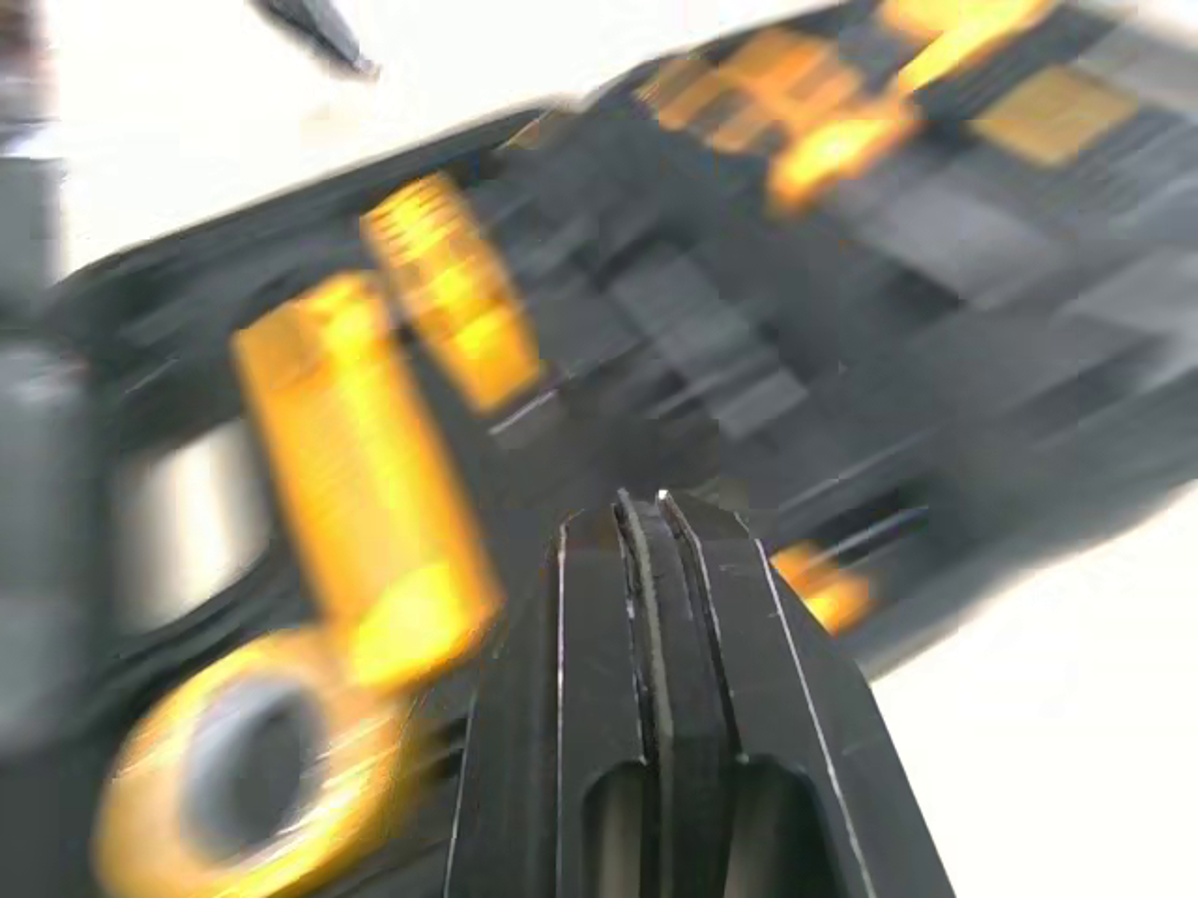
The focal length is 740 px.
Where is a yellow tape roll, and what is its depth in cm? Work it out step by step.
Pixel: (163, 827)
Edges: (116, 764), (399, 764)
Size in pixels = 399 - 116 = 283 px
Real size ≈ 5.6 cm
Distance = focal length · real size / size in pixels = 740 · 5.6 / 283 = 14.6 cm
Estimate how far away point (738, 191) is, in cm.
22.3
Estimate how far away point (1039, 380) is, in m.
0.169
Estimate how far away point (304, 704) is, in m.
0.145
